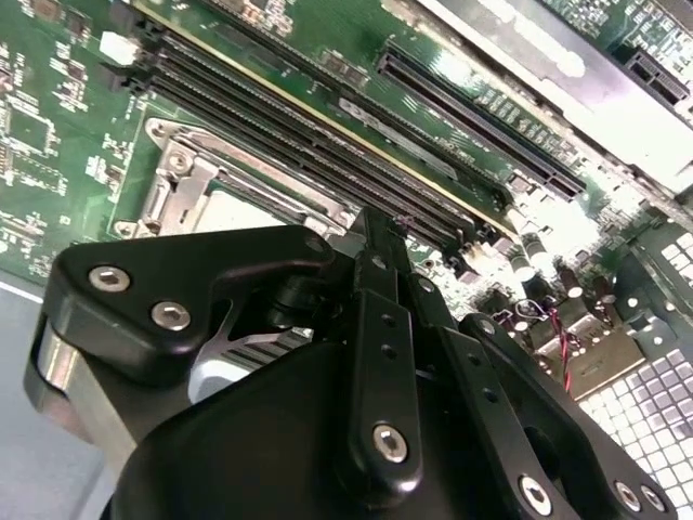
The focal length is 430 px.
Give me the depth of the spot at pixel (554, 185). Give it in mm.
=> Approximately 157 millimeters.
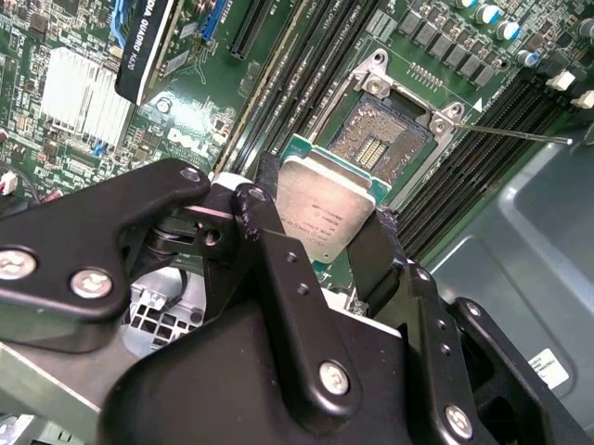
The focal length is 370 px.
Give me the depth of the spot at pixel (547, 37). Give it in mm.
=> Approximately 192 millimeters.
